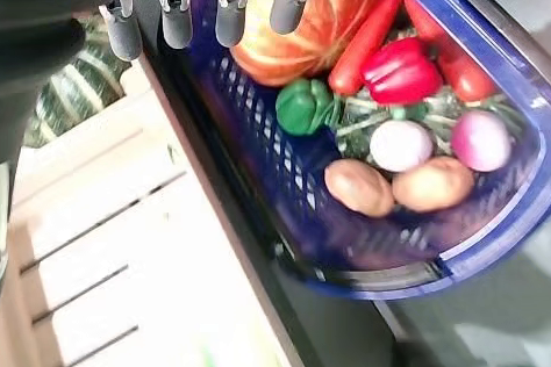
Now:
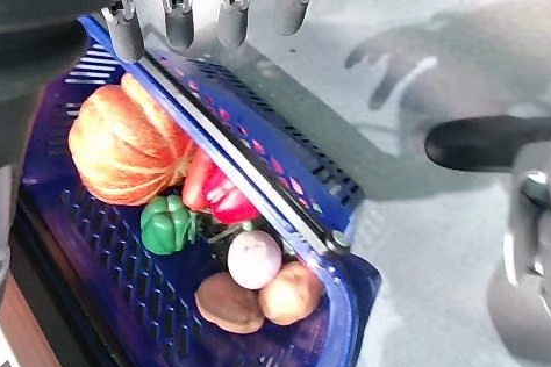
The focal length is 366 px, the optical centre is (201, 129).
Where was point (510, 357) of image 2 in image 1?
out of view
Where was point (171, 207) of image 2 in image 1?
[314, 89]
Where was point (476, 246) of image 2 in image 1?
out of view
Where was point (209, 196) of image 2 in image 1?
[368, 76]
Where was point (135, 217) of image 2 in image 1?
[273, 96]
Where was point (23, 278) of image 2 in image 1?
[186, 117]
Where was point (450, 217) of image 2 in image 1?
out of view
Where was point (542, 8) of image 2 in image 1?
out of view
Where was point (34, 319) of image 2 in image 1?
[196, 150]
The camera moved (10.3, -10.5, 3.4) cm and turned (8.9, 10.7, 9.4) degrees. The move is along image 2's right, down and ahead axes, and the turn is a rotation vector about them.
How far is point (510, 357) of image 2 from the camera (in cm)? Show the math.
Same point in image 1: out of view, so can't triangulate
Depth by eye ≈ 53.8 cm
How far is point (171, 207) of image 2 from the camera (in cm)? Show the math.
Same point in image 1: (314, 89)
Lens distortion: small
Without the rotation = (314, 89) rotated by (-8.9, -10.7, -9.4) degrees = (239, 135)
Shift in y = 135 − 207 = -72 px
Pixels from centre = 135 − 129 = 6 px
Depth = (focal length × move down − pixels from centre × move ahead) ÷ shift = (366 × (-10.5) − 6 × 3.4) ÷ (-72) = (-3843 − 20.4) ÷ (-72) = -3863.4 ÷ (-72) = 53.7 cm
